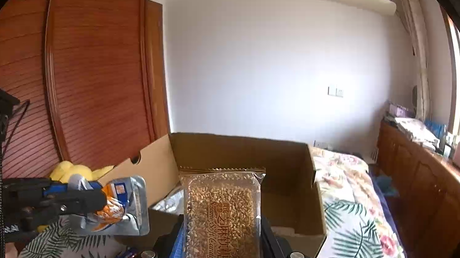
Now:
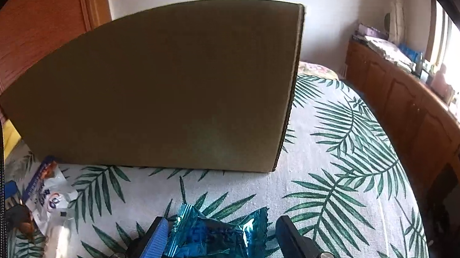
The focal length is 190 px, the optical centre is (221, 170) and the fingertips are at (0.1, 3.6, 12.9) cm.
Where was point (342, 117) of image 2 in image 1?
[352, 245]
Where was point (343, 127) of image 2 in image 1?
[349, 255]
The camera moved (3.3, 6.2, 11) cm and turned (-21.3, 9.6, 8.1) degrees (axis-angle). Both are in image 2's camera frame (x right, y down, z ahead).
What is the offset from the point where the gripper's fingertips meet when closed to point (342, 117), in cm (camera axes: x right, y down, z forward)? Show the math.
In image 1: (352, 245)
Lens distortion: too large to triangulate
Depth by eye ≈ 19.8 cm
Right of the camera ≈ 15.3 cm
Down from the camera ≈ -6.8 cm
From the fingertips = (right, down, depth) − fingertips = (15.3, -6.8, 19.8) − (0.1, 3.6, 12.9) = (15.2, -10.4, 6.9) cm
Would closing now pinch that exact spot? no
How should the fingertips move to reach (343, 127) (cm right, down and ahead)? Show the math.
In image 1: (349, 255)
Lens distortion: too large to triangulate
Depth by eye ≈ 18.3 cm
Right of the camera ≈ 14.0 cm
Down from the camera ≈ -5.0 cm
From the fingertips = (right, down, depth) − fingertips = (14.0, -5.0, 18.3) − (0.1, 3.6, 12.9) = (13.9, -8.6, 5.4) cm
Would closing now pinch that exact spot? no
